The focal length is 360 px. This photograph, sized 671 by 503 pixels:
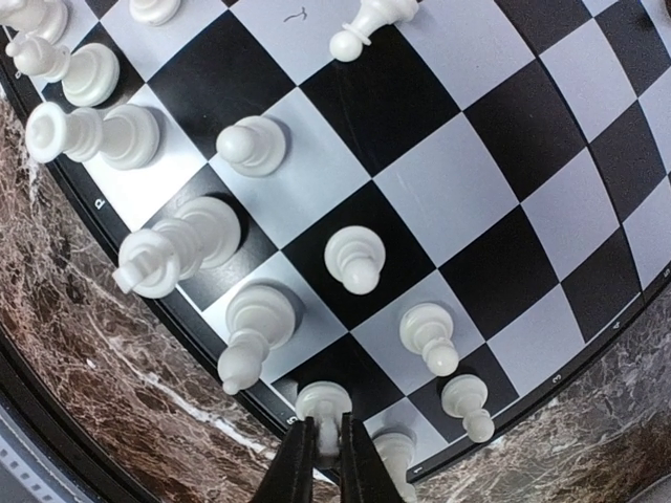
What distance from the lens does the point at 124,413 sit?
5.35 inches

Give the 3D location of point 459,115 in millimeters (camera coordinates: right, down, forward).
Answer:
(36, -37, 88)

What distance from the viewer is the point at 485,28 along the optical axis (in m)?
0.081

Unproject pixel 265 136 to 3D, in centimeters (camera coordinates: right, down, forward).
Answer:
(-1.4, -2.8, 8.3)

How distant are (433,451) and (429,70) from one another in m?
0.128

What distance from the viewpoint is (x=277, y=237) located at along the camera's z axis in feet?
0.319

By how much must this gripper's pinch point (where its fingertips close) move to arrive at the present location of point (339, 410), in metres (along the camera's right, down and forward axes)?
(0.004, -0.003, 0.011)

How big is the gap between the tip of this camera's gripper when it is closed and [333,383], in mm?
18

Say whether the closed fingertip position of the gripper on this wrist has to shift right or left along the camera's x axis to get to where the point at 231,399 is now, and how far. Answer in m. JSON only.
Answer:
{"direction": "left", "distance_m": 0.038}

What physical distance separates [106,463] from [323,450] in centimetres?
14.6

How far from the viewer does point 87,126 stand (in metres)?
0.063

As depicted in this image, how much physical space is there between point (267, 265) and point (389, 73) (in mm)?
62

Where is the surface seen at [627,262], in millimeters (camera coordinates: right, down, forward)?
(109, 4, 98)

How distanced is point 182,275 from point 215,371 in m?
0.055

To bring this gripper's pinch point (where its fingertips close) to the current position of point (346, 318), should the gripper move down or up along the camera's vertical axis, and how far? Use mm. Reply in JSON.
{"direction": "up", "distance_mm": 33}

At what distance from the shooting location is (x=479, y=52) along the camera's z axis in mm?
83

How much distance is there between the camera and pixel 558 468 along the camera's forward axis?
0.470 feet

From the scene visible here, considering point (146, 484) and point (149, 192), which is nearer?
point (149, 192)

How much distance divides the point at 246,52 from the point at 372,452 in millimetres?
106

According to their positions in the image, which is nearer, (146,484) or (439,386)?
(439,386)

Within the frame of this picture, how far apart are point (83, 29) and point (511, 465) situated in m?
0.253

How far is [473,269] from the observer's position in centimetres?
9.9

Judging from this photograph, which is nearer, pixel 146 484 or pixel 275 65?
pixel 275 65

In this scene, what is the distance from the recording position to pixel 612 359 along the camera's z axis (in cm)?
12.6

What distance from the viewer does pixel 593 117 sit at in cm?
8.6
